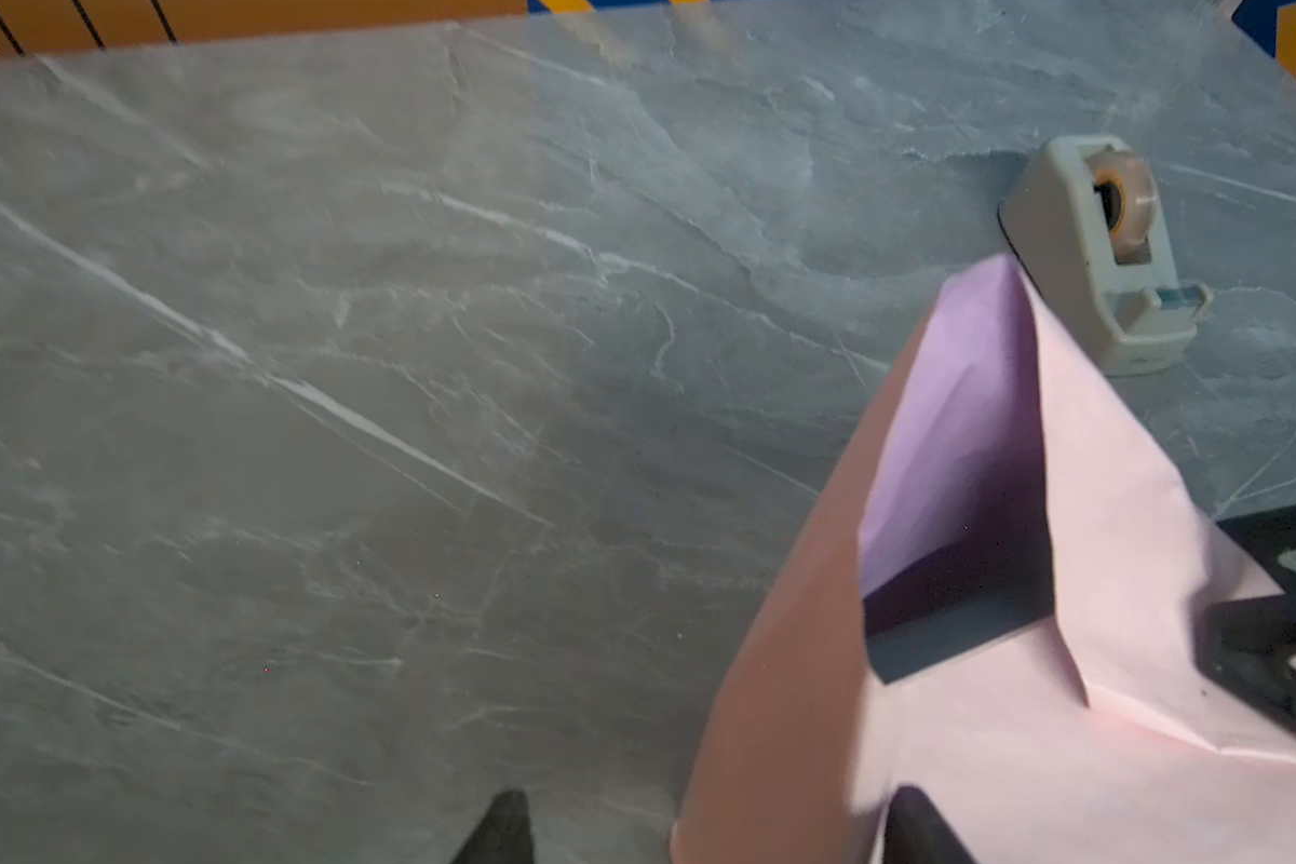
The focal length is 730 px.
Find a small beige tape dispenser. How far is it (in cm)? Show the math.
Position in the image: (1079, 215)
Edges: (1047, 142), (1161, 369)
Size in the image = sqrt((1161 - 1047)^2 + (369 - 142)^2) = 254 px
Physical size ≈ 12.3 cm
Distance = focal length * physical size / size in the image = 730 * 12.3 / 254 = 35.4 cm
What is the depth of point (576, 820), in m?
0.238
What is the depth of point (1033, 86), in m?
0.493
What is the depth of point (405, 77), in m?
0.413
